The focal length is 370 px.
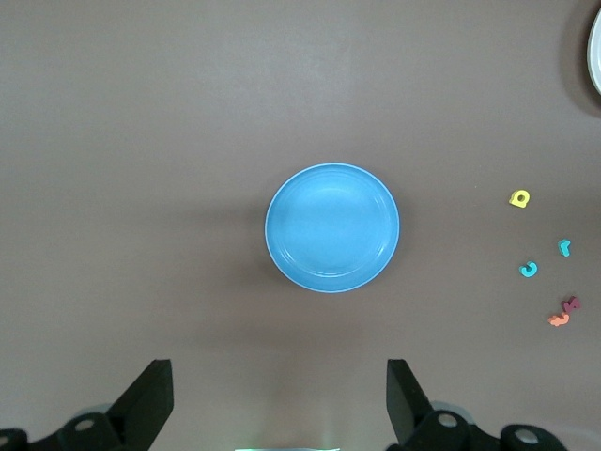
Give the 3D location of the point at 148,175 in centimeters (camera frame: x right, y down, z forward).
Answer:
(-22.6, -8.0, 53.0)

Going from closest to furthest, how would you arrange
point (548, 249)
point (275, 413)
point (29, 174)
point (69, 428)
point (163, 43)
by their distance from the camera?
point (69, 428) < point (163, 43) < point (29, 174) < point (548, 249) < point (275, 413)

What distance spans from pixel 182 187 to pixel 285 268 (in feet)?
0.637

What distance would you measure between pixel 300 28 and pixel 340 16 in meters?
0.055

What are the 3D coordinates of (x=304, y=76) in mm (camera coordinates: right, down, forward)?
(2, -212, 502)

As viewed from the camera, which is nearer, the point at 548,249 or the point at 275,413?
the point at 548,249

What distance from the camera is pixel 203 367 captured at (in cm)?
61.7

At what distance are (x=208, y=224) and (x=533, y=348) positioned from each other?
58.8 centimetres

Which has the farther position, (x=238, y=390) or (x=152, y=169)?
(x=238, y=390)

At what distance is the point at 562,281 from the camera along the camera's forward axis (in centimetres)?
59.5

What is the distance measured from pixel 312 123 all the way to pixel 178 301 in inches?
13.64

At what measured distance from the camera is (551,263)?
23.07 inches

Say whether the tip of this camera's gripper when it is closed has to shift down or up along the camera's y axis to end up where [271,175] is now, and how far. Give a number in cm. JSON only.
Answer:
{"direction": "up", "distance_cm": 14.2}

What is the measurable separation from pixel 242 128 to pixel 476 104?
33.6 centimetres

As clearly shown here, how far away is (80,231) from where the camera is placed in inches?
21.62

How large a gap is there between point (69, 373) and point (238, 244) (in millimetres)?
374

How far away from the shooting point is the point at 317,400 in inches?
25.23

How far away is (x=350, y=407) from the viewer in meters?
0.646

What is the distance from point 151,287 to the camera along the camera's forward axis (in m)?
0.576

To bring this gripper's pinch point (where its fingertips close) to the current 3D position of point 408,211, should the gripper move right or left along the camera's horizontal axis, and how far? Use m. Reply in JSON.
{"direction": "right", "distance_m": 0.170}

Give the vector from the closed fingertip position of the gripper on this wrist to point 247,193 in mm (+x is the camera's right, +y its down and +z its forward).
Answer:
(-73, -117, 377)

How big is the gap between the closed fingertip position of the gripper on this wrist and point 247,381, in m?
0.511

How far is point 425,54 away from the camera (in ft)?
1.637

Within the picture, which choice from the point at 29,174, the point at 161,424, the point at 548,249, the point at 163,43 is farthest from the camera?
the point at 548,249

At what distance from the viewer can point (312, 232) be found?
555 mm

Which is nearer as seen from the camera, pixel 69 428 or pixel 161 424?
pixel 69 428

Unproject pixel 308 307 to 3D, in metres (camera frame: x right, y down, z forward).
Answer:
(0.008, 0.127, 0.593)
